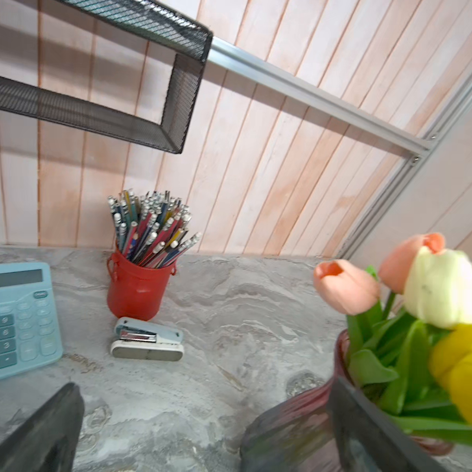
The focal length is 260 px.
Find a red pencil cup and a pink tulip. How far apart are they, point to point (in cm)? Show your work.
Red pencil cup: at (137, 284), depth ≈ 38.1 cm
Pink tulip: at (347, 287), depth ≈ 17.7 cm
Offset across the image ≈ 19.5 cm
Depth offset = 38.1 - 17.7 = 20.4 cm
Total distance = sqrt(offset across the image^2 + depth offset^2) = sqrt(19.5^2 + 20.4^2) = 28.2 cm
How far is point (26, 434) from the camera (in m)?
0.07
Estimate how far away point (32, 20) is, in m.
0.32
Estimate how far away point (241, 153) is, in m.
0.54
